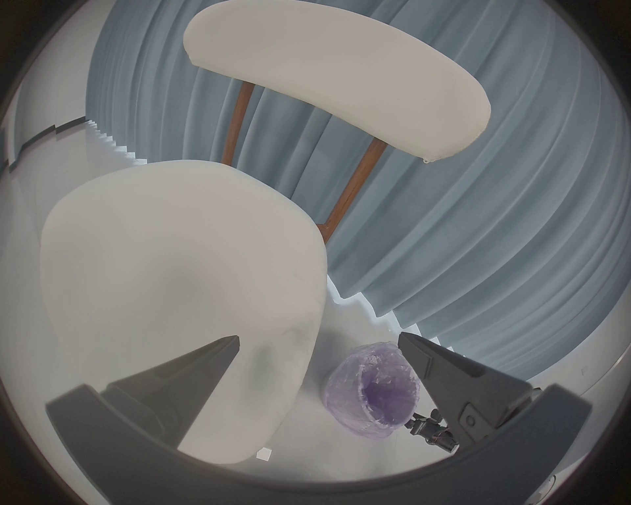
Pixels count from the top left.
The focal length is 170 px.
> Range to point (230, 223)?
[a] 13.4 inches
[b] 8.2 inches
b
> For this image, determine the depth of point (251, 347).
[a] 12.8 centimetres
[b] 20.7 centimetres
a
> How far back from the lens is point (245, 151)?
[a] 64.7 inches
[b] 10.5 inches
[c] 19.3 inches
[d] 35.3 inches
c
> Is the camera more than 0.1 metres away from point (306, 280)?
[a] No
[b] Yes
b
